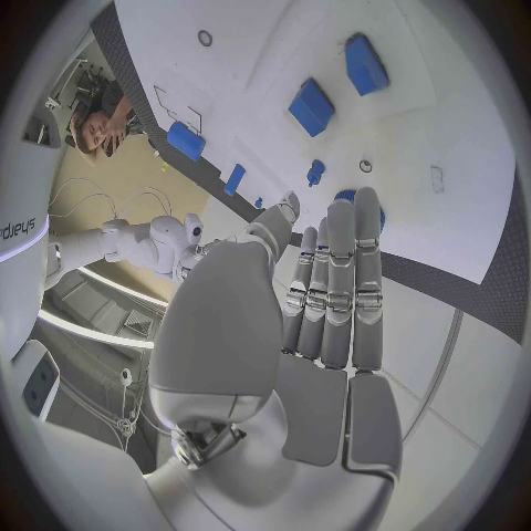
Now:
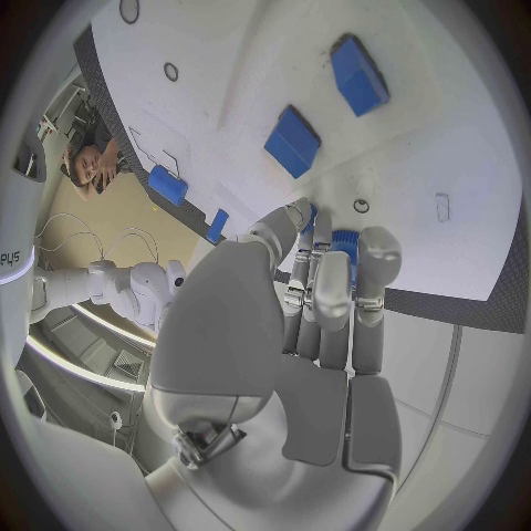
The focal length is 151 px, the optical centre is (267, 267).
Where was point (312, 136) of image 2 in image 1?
[328, 104]
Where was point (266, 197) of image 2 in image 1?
[283, 153]
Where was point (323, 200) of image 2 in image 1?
[334, 159]
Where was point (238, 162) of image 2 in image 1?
[260, 120]
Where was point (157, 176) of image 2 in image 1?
[176, 132]
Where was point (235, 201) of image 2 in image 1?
[252, 157]
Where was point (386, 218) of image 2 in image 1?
[388, 181]
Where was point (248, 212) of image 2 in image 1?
[264, 168]
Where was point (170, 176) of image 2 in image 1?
[190, 132]
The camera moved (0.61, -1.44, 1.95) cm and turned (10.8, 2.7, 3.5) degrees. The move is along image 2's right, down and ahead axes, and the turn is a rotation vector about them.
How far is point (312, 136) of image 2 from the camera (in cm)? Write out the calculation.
Same point in image 1: (328, 104)
Lens distortion: too large to triangulate
Depth ~ 6.1 cm
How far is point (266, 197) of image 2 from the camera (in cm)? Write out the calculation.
Same point in image 1: (283, 153)
Lens distortion: too large to triangulate
Depth ~ 13.8 cm
